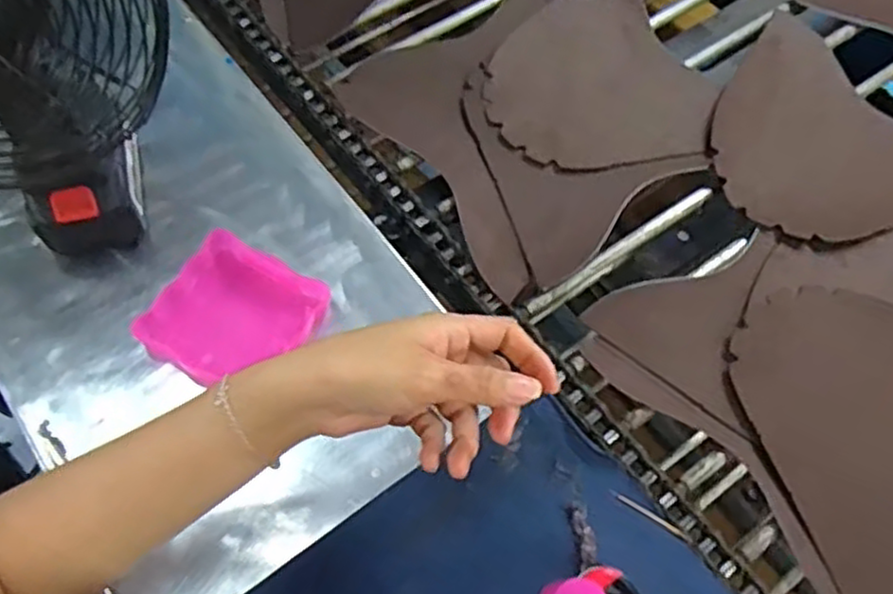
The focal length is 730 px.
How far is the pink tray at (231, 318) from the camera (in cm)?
53.7
